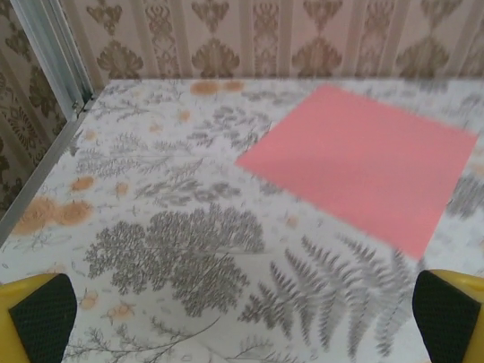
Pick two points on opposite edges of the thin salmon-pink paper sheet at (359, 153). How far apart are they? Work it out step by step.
Physical size ≈ 19.5 cm
Edge pixels: (287, 117), (449, 199)
Size in pixels = √((449 - 287)² + (199 - 117)²) = 182 px
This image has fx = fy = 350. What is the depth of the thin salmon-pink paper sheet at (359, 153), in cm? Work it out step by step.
Distance = focal length × physical size / size in pixels = 350 × 19.5 / 182 = 37.5 cm
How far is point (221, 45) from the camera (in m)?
0.482
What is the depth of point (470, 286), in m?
0.077
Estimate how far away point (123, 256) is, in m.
0.304
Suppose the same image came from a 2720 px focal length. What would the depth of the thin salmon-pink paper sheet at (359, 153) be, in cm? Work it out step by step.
Distance = focal length × physical size / size in pixels = 2720 × 19.5 / 182 = 291.4 cm
